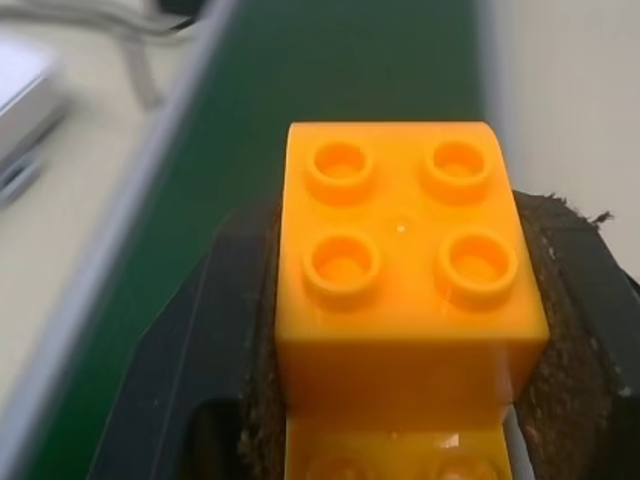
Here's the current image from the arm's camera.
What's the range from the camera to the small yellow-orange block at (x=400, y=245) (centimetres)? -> Depth: 7.7 centimetres.
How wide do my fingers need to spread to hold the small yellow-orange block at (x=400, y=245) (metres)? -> Somewhere near 0.031 metres.
